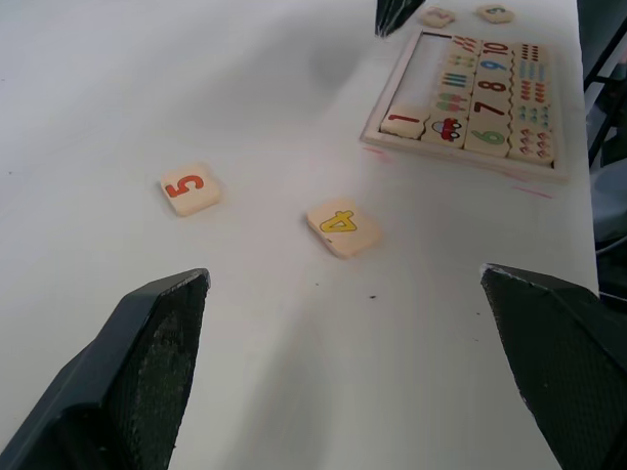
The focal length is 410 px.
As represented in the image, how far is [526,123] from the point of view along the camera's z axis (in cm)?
29.0

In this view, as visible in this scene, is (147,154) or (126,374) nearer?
(126,374)

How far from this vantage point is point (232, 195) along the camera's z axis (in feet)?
0.802

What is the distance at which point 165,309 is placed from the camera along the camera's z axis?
74mm

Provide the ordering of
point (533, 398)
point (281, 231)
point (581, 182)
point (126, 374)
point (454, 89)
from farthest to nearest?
point (454, 89) → point (581, 182) → point (281, 231) → point (533, 398) → point (126, 374)

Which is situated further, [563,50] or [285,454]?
[563,50]

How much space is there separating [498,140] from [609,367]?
24.3cm

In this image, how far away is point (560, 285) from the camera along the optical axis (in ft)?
0.260

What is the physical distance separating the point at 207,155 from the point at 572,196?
0.762 ft

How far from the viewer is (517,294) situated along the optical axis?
8.9 cm

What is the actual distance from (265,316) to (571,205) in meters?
0.193

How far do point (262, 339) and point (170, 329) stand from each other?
10.8cm

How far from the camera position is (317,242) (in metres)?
0.221

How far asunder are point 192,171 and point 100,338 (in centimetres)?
20.4

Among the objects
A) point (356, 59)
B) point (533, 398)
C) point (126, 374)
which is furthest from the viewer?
point (356, 59)

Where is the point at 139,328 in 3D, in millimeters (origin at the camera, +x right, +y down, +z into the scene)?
(-29, 15, 66)

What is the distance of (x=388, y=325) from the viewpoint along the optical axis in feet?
0.613

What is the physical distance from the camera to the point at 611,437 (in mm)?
61

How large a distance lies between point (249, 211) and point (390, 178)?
0.091m

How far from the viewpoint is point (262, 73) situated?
344 mm

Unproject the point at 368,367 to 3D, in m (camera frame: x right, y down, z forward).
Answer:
(0.023, 0.057, 0.173)

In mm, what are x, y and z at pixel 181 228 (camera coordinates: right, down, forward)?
(-74, -3, 226)
